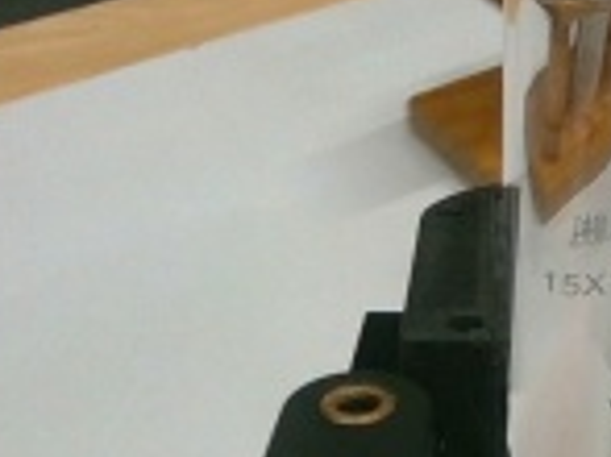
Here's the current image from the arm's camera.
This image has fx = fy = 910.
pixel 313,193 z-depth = 13.1 inches
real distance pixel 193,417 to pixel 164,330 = 1.4 inches
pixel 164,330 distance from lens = 11.4 inches
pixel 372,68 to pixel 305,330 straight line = 5.9 inches
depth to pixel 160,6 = 19.0 inches
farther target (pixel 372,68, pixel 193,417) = Pixel 372,68
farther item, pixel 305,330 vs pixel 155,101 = Pixel 155,101
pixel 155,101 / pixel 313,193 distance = 3.5 inches
